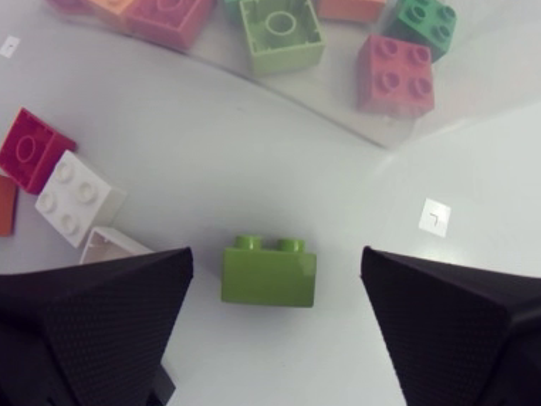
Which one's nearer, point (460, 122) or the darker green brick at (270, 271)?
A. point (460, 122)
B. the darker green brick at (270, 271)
A.
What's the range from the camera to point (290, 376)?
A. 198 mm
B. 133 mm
B.
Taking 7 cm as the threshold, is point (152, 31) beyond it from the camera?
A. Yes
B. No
A.
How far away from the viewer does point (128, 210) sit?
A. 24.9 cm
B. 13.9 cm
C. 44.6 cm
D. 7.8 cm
B.
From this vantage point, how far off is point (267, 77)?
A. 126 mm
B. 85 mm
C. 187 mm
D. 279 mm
A.
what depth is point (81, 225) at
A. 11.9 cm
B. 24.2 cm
A.
